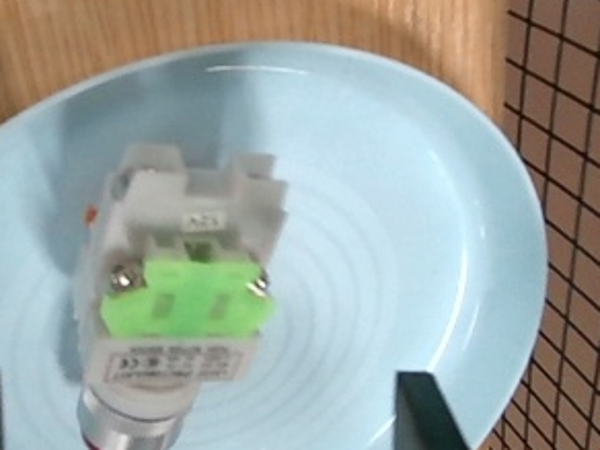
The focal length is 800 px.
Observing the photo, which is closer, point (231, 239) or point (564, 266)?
point (231, 239)

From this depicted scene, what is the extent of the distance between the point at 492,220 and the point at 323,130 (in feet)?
0.192

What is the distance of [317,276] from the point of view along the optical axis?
21.5 centimetres

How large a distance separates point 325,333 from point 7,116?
4.26 inches

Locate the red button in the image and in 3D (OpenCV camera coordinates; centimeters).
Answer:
(181, 292), at (-2.5, 1.4, 16.8)

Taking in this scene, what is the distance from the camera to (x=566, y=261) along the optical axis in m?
0.512

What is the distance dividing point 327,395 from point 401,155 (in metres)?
0.084

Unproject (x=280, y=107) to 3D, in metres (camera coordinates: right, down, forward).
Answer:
(-0.004, -0.026, 0.176)

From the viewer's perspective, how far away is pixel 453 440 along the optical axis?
0.437 feet

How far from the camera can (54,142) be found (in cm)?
16.1

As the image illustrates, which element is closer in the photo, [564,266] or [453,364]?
[453,364]

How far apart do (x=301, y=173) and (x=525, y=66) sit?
25.8 centimetres

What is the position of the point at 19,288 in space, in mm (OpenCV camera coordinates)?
(-65, 15, 183)

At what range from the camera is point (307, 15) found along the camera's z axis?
17.7 cm

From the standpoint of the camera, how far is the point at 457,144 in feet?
0.648

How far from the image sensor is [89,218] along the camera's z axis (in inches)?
6.91

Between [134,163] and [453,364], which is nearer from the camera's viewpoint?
[134,163]

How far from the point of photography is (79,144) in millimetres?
165
